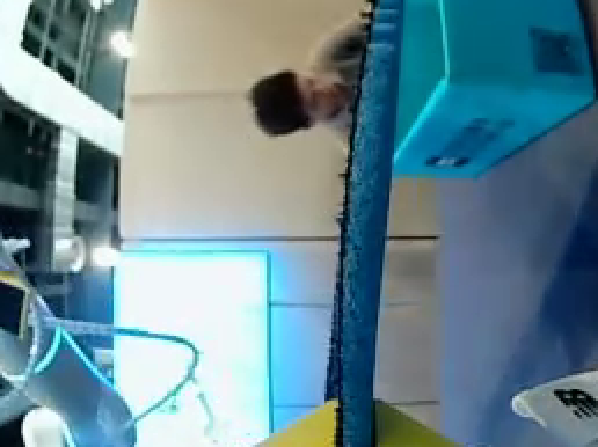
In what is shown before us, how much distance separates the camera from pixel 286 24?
2.10 metres

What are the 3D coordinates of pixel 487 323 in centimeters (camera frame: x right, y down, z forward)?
(26.8, 14.4, 65.1)

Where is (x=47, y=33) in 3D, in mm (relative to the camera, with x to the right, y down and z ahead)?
(-3194, -2325, 5186)

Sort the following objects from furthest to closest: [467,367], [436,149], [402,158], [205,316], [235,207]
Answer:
[235,207] → [205,316] → [467,367] → [402,158] → [436,149]

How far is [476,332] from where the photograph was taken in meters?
0.70

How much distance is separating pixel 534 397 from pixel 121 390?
1.96 m

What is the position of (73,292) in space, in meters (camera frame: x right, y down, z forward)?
(-3.059, 0.917, 6.035)

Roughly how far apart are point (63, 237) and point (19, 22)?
2.67 m

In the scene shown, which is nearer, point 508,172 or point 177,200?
point 508,172

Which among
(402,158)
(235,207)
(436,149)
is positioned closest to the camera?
(436,149)

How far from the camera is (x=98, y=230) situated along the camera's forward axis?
611.7 centimetres

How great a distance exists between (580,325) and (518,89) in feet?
0.74

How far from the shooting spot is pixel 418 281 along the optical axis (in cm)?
202.6

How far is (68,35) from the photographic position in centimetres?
554.6

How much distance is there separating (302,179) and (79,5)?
540.9 centimetres

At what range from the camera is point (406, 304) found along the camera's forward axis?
6.612 feet

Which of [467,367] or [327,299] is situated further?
[327,299]

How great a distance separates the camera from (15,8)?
4048 millimetres

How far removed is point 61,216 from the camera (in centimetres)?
559.7

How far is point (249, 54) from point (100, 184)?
4744 mm

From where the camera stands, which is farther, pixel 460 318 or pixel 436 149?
pixel 460 318

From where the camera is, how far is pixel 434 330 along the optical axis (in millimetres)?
2001

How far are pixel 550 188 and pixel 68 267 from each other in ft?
20.46
